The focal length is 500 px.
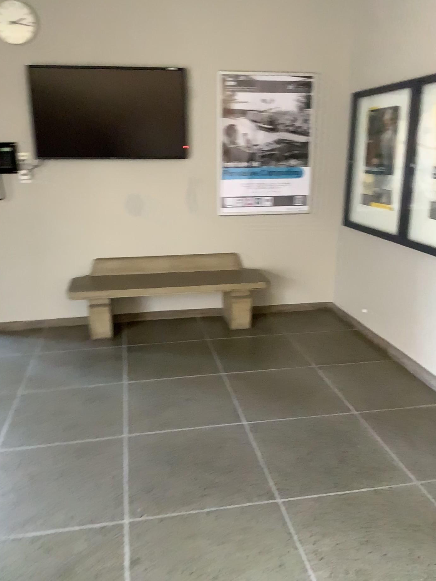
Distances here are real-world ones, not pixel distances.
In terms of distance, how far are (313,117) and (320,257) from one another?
131cm

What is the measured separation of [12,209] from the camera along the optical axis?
4.28m

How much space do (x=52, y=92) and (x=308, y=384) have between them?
9.97 feet

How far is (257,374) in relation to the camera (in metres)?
3.58

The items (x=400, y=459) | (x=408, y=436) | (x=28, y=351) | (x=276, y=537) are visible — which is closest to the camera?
(x=276, y=537)

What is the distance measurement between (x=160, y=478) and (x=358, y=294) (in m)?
2.59

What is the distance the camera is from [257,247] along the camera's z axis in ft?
15.8

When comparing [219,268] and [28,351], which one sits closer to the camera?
[28,351]

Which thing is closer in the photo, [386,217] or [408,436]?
[408,436]

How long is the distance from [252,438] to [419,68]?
8.57 feet

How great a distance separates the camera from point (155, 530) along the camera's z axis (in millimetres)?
2133

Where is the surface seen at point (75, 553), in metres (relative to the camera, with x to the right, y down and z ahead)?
(-0.57, 1.05, 2.02)

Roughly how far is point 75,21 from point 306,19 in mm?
1947

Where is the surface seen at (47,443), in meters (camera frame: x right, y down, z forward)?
(-0.93, 0.84, 2.75)

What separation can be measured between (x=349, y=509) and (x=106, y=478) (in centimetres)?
115

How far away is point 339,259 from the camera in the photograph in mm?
4712

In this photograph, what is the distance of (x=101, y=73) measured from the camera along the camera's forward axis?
407 cm

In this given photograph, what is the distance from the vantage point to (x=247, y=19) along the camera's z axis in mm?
4242

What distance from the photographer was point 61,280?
178 inches

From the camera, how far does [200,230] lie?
4.65 m

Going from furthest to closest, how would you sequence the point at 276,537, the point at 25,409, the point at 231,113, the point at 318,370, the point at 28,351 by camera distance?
1. the point at 231,113
2. the point at 28,351
3. the point at 318,370
4. the point at 25,409
5. the point at 276,537

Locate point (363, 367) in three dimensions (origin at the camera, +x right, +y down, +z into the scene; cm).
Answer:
(106, 56, 367)
